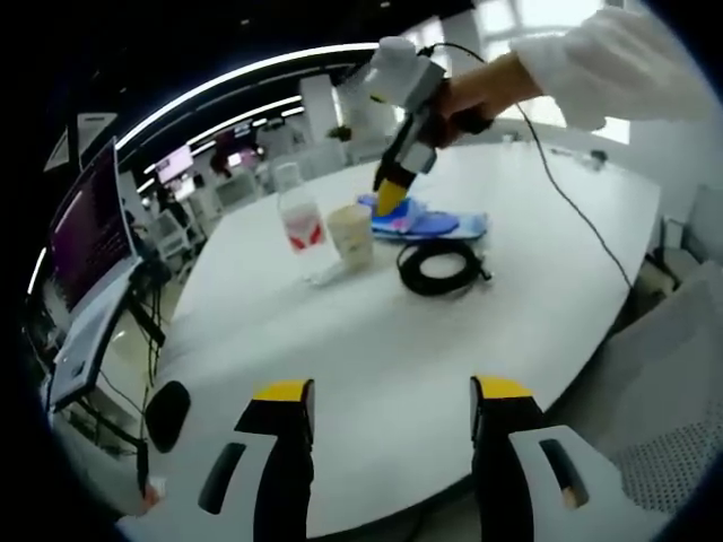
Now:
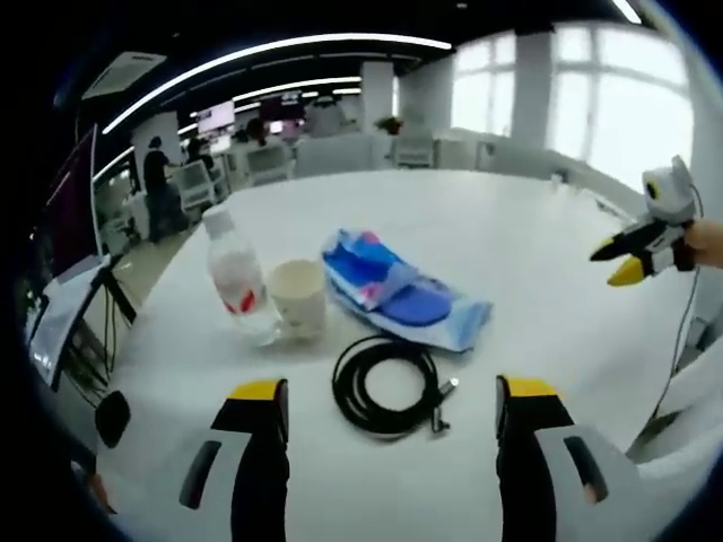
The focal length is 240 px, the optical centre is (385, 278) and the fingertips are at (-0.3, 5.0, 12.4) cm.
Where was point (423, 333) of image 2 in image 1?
[447, 236]
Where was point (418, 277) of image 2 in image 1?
[426, 212]
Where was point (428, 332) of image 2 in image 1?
[451, 234]
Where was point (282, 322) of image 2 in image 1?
[340, 257]
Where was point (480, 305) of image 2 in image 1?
[479, 214]
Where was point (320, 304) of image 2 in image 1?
[369, 233]
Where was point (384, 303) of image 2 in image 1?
[412, 227]
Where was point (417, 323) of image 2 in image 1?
[440, 232]
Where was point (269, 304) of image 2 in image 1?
[328, 242]
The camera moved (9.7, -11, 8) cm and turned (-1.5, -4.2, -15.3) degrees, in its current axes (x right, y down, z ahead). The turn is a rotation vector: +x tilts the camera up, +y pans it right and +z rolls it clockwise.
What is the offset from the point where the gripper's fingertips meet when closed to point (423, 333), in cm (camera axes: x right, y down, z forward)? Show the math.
Same point in image 1: (447, 236)
Lens distortion: small
With the camera's turn undone = (447, 236) rotated by (1.5, 4.2, 15.3) degrees = (476, 249)
Disparity in y = 249 - 333 = -84 px
Pixels from centre = 249 - 278 = -29 px
Depth = (focal length × move down - pixels from centre × move ahead) / disparity = (240 × (-11) - (-29) × 8) / (-84) = (-2640 - (-232)) / (-84) = -2408 / (-84) = 28.7 cm
Right of the camera ≈ 4.6 cm
Down from the camera ≈ 6.8 cm
From the fingertips = (right, down, depth) - fingertips = (4.6, 6.8, 28.7) - (-0.3, 5.0, 12.4) = (4.9, 1.8, 16.3) cm
Between the fingers? no
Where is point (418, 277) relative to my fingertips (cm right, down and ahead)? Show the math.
Same point in image 1: (426, 212)
Lens distortion: small
With the camera's turn undone = (426, 212) rotated by (1.5, 4.2, 15.3) degrees = (462, 220)
Disparity in y = 220 - 277 = -57 px
Pixels from centre = 220 - 278 = -58 px
Depth = (focal length × move down - pixels from centre × move ahead) / disparity = (240 × (-11) - (-58) × 8) / (-57) = (-2640 - (-464)) / (-57) = -2176 / (-57) = 38.2 cm
Right of the camera = (x - centre x) × depth / focal length = (418 - 385) × 38.2 / 240 = 5.3 cm
Down from the camera = (y - centre y) × depth / focal length = (277 - 278) × 38.2 / 240 = -0.2 cm
From the fingertips = (right, down, depth) - fingertips = (5.3, -0.2, 38.2) - (-0.3, 5.0, 12.4) = (5.6, -5.2, 25.8) cm
Between the fingers? no
